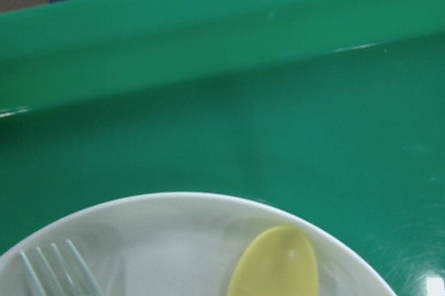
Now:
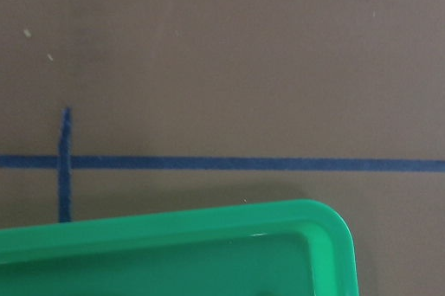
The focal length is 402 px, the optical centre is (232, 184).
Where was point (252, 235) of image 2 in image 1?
[429, 37]
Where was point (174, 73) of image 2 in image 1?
out of view
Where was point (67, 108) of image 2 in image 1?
out of view
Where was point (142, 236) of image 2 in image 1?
[230, 19]
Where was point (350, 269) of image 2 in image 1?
out of view
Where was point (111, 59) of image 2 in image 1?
out of view
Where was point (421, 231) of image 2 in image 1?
out of view
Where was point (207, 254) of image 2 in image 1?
[345, 83]
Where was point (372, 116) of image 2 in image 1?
out of view
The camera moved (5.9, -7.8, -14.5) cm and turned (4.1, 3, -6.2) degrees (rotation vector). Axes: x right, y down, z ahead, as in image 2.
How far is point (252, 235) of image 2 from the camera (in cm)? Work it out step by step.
Same point in image 1: (429, 37)
Lens distortion: small
Corrected for the turn = (429, 37) rotated by (-4.1, -3, 6.2) degrees = (412, 92)
Shift in x = 412 − 252 = 160 px
Pixels from centre = 412 − 232 = 180 px
Depth = (focal length × move right − pixels from centre × move ahead) / shift = (402 × 5.9 − 180 × (-14.5)) / 160 = (2371.8 − (-2610)) / 160 = 4981.8 / 160 = 31.1 cm
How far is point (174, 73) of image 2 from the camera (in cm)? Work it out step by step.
Same point in image 1: out of view, so can't triangulate
Estimated depth ≈ 30.8 cm
